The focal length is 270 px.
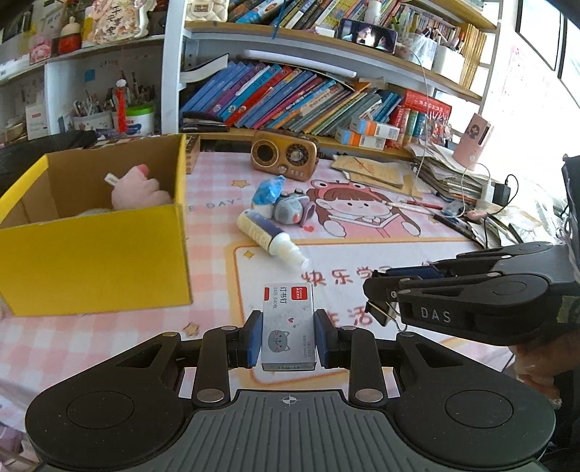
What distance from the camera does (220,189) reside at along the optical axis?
1.538 feet

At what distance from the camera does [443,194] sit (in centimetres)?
62.8

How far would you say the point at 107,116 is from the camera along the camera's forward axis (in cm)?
60.5

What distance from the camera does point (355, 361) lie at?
0.254 ft

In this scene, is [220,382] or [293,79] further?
[293,79]

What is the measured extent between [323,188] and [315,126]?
288mm

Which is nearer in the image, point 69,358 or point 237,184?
point 69,358

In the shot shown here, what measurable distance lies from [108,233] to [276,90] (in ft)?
2.036

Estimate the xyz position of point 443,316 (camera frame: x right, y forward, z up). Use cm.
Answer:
(7.5, 11.5, -3.2)

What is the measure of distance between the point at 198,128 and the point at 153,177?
33.3 centimetres

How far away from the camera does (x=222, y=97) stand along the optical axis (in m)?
0.615

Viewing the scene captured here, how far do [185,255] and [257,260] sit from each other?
122 millimetres

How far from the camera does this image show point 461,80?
0.633 metres

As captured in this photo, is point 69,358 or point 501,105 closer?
point 69,358

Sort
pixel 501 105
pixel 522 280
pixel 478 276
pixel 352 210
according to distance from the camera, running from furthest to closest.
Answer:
pixel 501 105 > pixel 352 210 > pixel 478 276 > pixel 522 280

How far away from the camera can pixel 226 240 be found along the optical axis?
0.358 m

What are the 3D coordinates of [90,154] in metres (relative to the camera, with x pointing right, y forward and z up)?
(-0.291, 0.296, 0.139)

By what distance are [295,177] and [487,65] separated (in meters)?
0.802

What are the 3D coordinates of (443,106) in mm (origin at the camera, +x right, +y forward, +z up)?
(529, 736, 501)

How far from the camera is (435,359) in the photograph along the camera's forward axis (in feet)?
0.249

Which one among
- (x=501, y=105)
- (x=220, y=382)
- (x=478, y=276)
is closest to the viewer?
(x=220, y=382)

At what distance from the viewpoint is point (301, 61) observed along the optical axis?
1.870 feet

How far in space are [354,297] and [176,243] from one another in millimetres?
207
